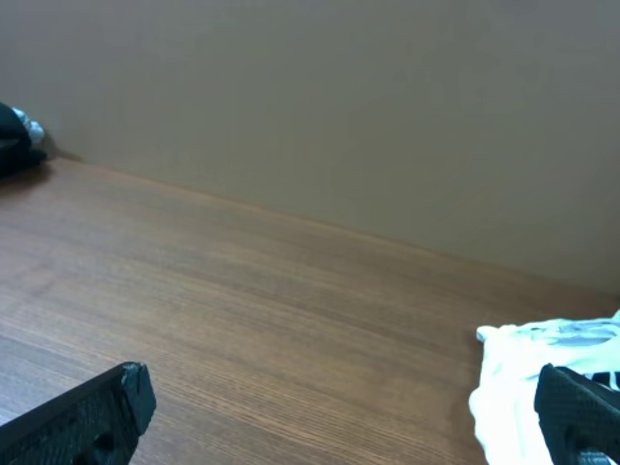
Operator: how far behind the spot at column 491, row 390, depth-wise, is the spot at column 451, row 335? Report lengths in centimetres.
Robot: 8.5
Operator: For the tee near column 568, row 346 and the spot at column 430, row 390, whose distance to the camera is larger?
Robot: tee near column 568, row 346
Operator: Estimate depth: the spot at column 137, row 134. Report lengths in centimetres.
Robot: 71.2
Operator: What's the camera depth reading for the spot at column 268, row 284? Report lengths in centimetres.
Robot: 48.3
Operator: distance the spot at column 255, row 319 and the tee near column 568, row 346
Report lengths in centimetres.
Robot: 32.7
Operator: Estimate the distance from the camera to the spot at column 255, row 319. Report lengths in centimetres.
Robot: 42.2
